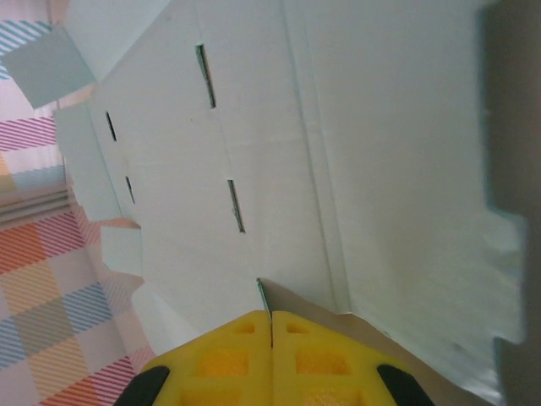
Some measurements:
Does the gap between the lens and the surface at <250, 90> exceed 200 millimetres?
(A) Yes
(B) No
(B)
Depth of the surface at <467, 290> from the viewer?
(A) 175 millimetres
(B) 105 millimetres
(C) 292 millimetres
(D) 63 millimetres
(D)
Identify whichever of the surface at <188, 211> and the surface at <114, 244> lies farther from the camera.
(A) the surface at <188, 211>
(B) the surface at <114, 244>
(B)
